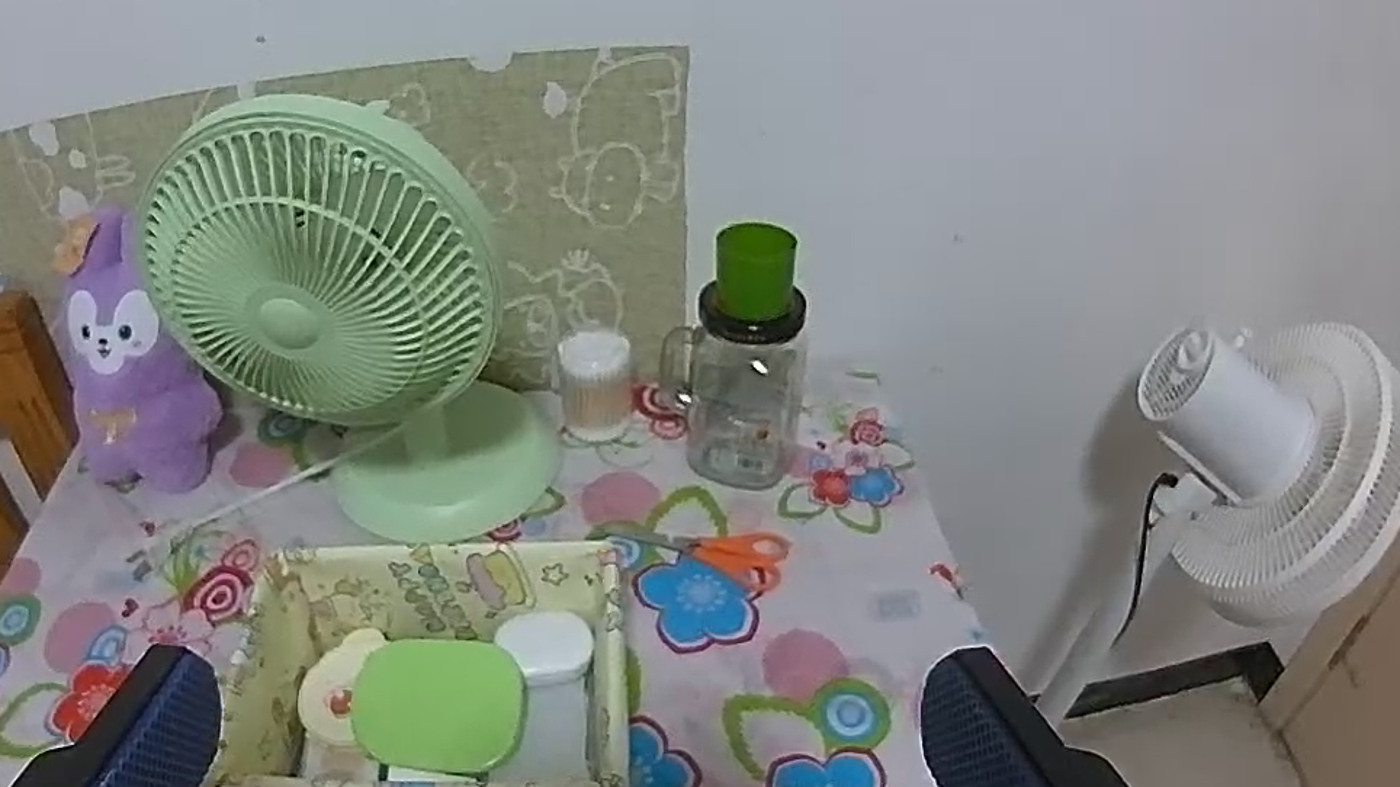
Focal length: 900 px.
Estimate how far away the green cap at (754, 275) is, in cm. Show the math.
Real span: about 6.4 cm
Edges: (753, 322), (757, 223)
Span in the image = sqrt((757 - 753)^2 + (322 - 223)^2) = 99 px
Distance from the camera = focal length * real span / span in the image = 900 * 6.4 / 99 = 58.2 cm
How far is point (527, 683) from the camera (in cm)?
47.0
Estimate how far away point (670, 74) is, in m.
0.608
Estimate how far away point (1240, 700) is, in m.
1.153
